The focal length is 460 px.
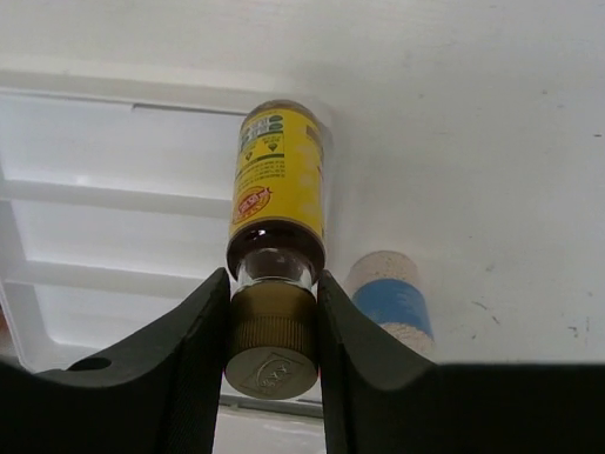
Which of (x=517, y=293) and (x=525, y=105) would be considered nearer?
(x=525, y=105)

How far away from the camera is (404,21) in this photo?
299 mm

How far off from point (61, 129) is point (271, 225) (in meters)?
0.27

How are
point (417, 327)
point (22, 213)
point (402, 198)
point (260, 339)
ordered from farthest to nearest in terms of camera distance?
point (22, 213) → point (402, 198) → point (417, 327) → point (260, 339)

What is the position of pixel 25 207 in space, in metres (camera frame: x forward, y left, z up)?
(0.381, 0.234, 0.016)

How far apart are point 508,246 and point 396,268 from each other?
93 mm

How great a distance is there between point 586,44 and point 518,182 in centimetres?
10.0

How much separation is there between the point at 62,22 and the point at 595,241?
0.43 meters

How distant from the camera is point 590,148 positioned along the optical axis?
1.076 ft

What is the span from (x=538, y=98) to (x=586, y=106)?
33 mm

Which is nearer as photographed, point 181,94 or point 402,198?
point 181,94

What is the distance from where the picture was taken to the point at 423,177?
13.72 inches

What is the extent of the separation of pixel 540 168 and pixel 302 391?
0.28 m

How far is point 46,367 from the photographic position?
0.43m

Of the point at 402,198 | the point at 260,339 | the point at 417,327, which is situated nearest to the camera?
the point at 260,339

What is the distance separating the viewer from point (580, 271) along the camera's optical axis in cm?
37.5

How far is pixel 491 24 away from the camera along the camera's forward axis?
295 millimetres

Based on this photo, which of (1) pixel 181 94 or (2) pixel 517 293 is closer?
(1) pixel 181 94

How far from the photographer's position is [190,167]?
0.35 metres

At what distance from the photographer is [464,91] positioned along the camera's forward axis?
0.32 m

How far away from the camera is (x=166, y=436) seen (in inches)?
2.51

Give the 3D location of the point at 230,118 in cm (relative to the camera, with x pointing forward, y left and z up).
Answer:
(33.3, 5.2, 7.9)

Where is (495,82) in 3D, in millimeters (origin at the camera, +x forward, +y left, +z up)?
(312, -130, 97)
